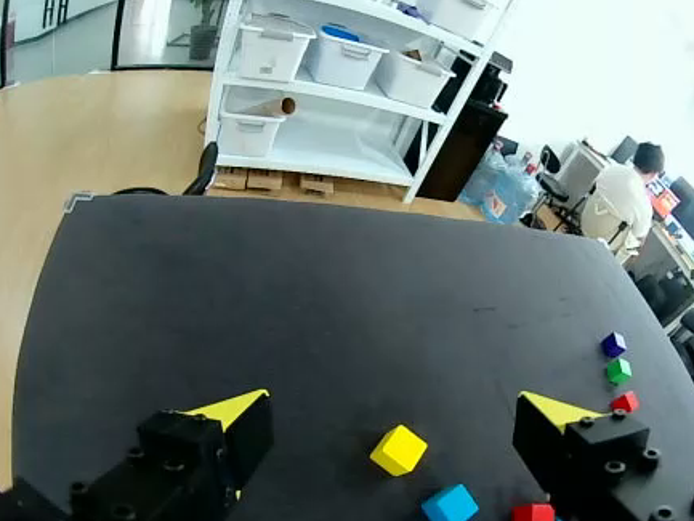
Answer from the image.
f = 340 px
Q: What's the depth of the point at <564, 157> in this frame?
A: The camera is 255.4 cm from the point at <564, 157>.
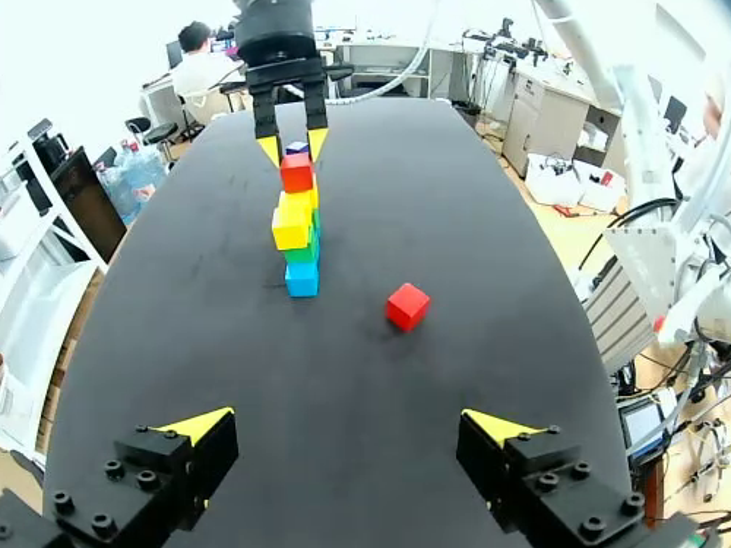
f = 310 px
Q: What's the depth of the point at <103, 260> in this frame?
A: The camera is 136.5 cm from the point at <103, 260>.
